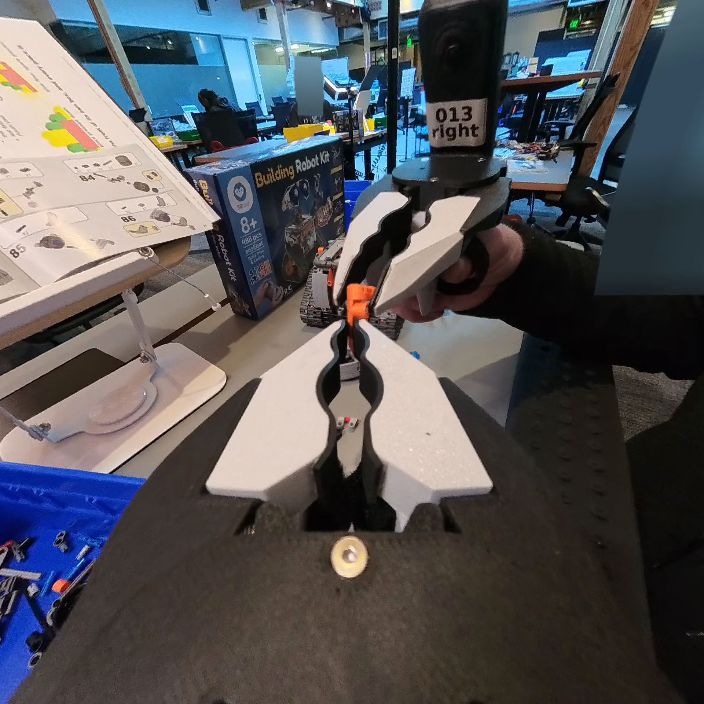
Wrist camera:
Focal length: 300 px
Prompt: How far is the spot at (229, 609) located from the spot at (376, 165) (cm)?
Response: Roughly 468.9 cm

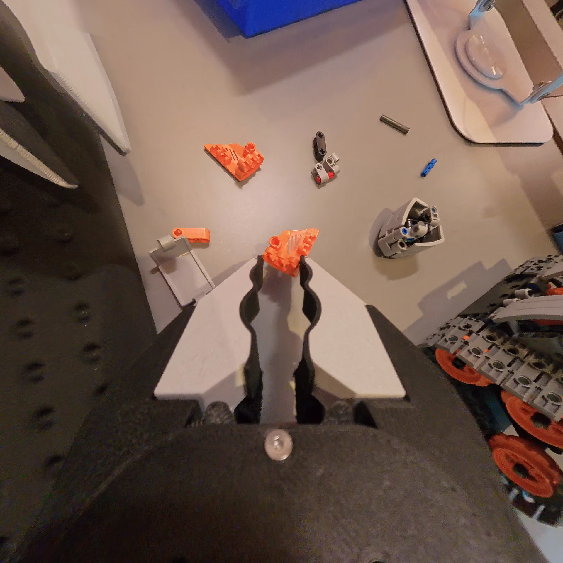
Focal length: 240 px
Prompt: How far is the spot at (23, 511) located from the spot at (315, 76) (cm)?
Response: Roughly 35.0 cm

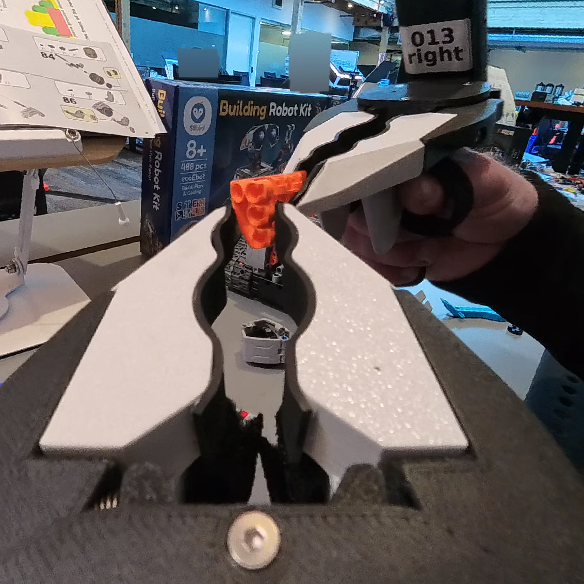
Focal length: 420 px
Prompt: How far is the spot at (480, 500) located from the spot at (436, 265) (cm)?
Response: Roughly 22.4 cm

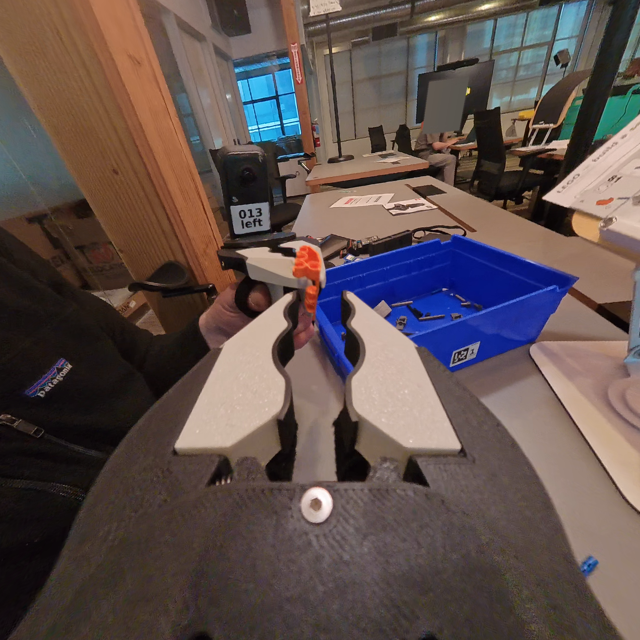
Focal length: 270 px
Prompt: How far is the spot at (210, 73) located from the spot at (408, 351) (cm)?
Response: Roughly 564.6 cm

